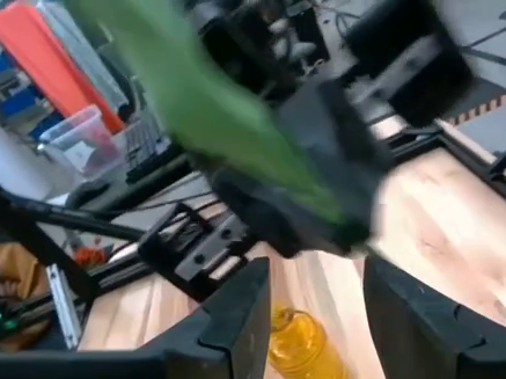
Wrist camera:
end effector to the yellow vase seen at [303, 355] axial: 19.0 cm.
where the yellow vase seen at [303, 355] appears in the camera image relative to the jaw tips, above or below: Below.
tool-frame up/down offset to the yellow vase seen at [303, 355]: Down by 19.9 cm.
